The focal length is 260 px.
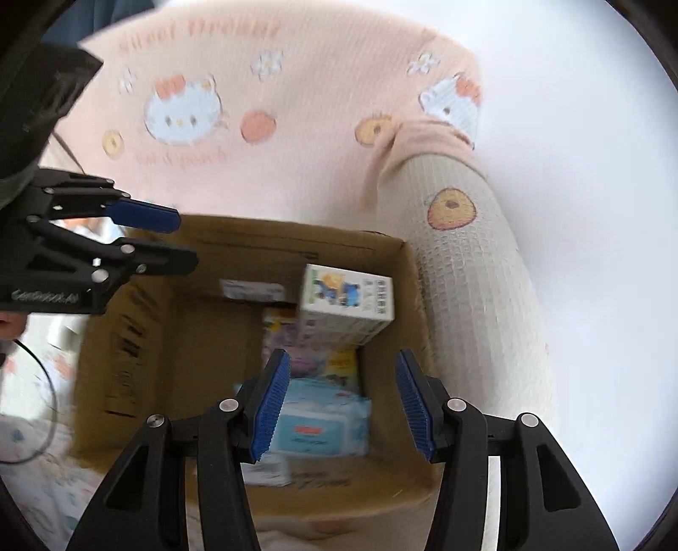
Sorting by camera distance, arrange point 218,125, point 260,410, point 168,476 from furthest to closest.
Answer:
point 218,125 → point 260,410 → point 168,476

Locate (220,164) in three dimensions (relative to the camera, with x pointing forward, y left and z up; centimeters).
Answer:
(44.7, 23.6, 24.7)

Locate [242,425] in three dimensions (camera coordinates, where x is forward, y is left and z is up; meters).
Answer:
(0.071, 0.031, -0.044)

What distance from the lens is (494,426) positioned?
6.6 cm

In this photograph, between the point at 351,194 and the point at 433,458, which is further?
the point at 351,194

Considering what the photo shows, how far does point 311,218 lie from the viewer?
0.490 meters

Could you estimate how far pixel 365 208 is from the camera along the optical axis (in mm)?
477

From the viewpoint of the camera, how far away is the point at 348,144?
17.01 inches

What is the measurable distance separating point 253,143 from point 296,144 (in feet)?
0.280

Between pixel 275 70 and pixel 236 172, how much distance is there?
220 mm

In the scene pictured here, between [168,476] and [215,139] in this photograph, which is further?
[215,139]

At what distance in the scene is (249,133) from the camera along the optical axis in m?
0.417

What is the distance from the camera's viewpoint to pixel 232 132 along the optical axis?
411 millimetres

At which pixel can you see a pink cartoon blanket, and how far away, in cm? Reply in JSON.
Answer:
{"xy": [263, 140], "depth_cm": 42.8}

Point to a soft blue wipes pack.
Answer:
(322,428)

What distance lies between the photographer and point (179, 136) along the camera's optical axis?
39.4 cm

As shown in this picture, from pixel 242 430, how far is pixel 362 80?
498 mm

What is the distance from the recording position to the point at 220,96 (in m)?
0.355

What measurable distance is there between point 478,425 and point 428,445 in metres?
0.017

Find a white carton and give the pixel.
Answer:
(348,305)

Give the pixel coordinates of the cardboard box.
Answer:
(140,322)
